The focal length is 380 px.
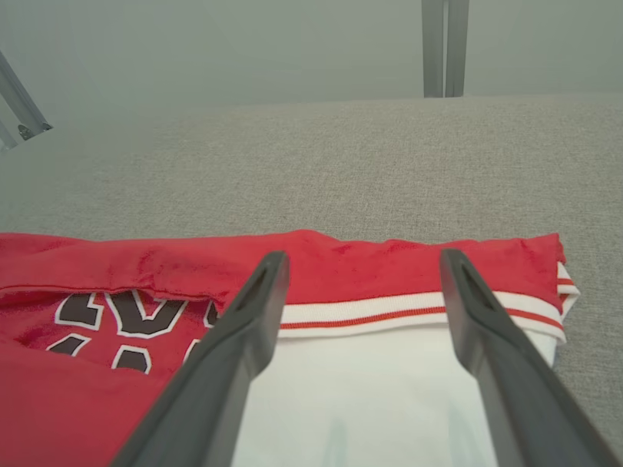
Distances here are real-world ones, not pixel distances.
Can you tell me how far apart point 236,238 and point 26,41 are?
3.177ft

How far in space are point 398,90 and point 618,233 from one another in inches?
22.57

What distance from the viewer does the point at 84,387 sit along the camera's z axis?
0.199 m

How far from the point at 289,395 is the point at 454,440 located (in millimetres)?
72

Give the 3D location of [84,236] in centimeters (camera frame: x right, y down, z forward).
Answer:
(-18.3, 0.3, 32.1)

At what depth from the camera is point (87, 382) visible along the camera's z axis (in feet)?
0.656

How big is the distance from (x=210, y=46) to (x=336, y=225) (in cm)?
65.1

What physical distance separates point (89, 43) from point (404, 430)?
38.62 inches

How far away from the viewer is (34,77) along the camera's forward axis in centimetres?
94.3

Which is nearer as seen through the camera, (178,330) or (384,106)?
(178,330)

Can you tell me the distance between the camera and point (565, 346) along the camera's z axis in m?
0.171

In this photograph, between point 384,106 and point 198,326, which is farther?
point 384,106

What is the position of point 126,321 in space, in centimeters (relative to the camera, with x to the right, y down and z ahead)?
(-11.3, 5.4, 24.2)

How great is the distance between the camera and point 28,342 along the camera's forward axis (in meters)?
0.248

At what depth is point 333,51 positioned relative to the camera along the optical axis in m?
0.694

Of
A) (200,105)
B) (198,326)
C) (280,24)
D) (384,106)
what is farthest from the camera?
(200,105)

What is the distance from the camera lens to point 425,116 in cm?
37.3

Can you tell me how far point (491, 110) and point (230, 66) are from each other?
0.582m

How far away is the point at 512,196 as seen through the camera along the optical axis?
24.9cm

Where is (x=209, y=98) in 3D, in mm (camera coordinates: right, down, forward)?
(-221, -294, 841)

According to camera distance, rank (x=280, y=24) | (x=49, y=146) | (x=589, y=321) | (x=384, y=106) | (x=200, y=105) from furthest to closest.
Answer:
(x=200, y=105), (x=280, y=24), (x=49, y=146), (x=384, y=106), (x=589, y=321)

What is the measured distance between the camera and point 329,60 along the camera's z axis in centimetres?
70.8

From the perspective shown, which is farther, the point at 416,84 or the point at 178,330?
the point at 416,84
